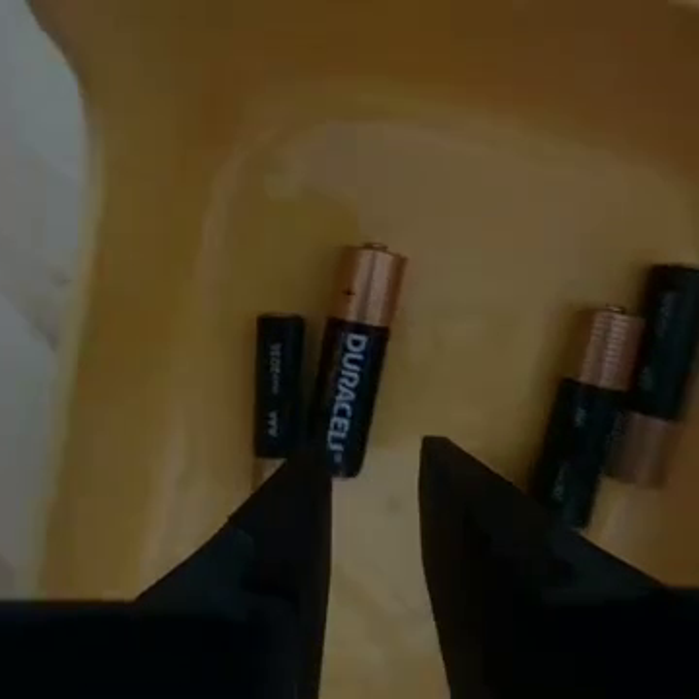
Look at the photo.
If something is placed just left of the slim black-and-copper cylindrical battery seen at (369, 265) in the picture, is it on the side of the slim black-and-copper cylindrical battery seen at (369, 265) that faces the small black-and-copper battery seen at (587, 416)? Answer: no
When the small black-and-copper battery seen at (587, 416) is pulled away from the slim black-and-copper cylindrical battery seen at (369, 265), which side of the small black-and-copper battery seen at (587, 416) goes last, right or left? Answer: left
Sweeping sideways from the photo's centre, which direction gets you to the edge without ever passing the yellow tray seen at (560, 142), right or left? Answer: left
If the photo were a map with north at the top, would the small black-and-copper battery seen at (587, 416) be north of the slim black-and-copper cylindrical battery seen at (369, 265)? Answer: no
